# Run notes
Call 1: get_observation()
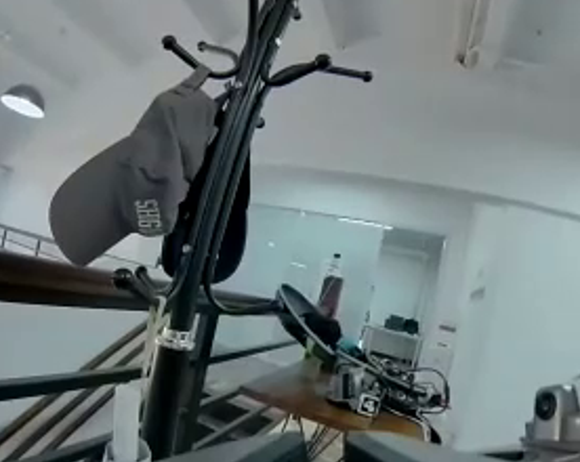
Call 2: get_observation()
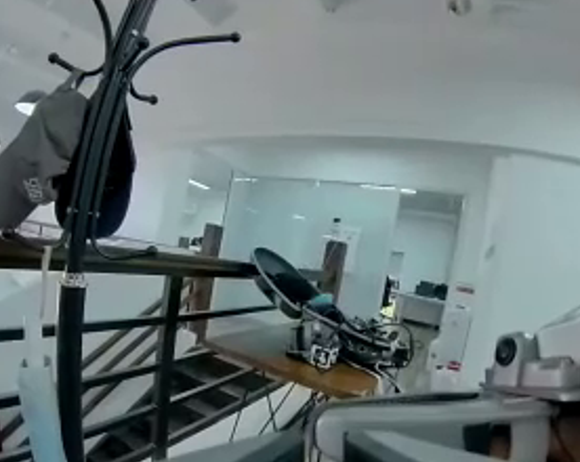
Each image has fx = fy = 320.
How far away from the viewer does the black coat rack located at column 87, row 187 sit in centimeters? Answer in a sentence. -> It's roughly 52 cm from the lens.
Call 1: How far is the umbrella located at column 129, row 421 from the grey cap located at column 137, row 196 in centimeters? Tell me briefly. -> Estimated: 26 cm.
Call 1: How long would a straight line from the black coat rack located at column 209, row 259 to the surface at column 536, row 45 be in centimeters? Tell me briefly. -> Around 315 cm.
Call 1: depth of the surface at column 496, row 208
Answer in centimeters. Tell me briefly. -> Around 224 cm.
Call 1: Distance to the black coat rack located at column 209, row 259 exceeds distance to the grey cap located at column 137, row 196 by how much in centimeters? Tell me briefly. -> 9 cm farther.
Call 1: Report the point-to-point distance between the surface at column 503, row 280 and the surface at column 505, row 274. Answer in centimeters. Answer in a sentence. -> It's about 5 cm.
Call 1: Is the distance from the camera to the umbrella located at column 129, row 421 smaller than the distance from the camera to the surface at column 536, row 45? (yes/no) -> Yes.
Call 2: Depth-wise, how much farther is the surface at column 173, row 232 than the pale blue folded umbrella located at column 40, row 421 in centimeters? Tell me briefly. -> 352 cm.
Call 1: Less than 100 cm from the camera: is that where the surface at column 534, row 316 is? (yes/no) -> No.
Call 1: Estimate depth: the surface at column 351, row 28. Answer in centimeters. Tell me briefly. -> 282 cm or so.
